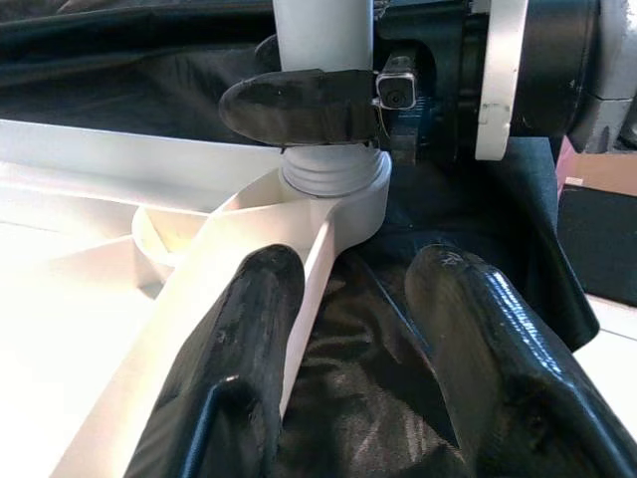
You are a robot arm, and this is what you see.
Q1. At what distance from the camera does the surface at (411, 390) appear? In cm, please. Number only.
A1. 14.7

Q2. is the camera less than 38 cm away from the threaded collar at (333, 178)
A2. yes

Q3. depth of the surface at (358, 298)
In cm, please. Number only.
A3. 17.6

Q4. Guess how far the surface at (465, 325) is from the lens. In cm, please. Number only.
A4. 6.9

Q5. Estimate the distance between the camera and the surface at (276, 345). In cm, please. Number only.
A5. 6.9

Q6. Length of the straight line joining the threaded collar at (333, 178) and the surface at (424, 49)? In cm, please. Number only.
A6. 6.8

Q7. What is the distance between the camera and the surface at (373, 325)? In cm, please. Number only.
A7. 16.5

Q8. distance camera the surface at (328, 322)
In cm, please. Number only.
A8. 17.0

